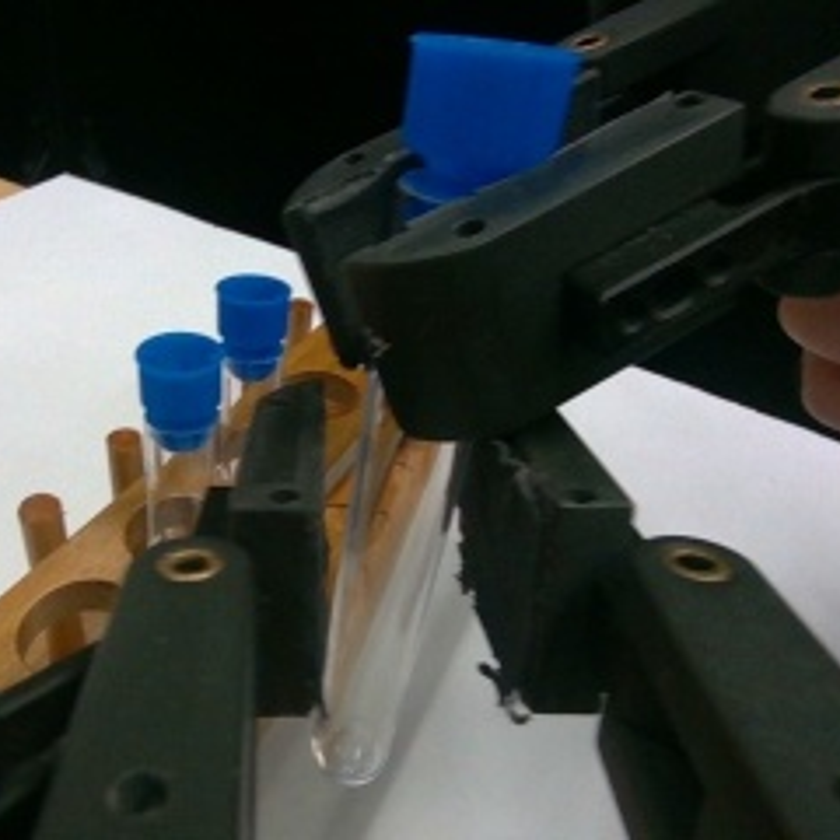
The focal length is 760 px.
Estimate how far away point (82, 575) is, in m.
0.149
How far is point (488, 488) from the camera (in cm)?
8.0
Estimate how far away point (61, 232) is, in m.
0.454
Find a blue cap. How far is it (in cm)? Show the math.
Pixel: (491, 106)
Opposite edges: (402, 115), (562, 133)
Size in the image = sqrt((562 - 402)**2 + (133 - 115)**2) = 161 px
Physical size ~ 1.6 cm
Depth = focal length * physical size / size in the image = 760 * 1.6 / 161 = 7.6 cm
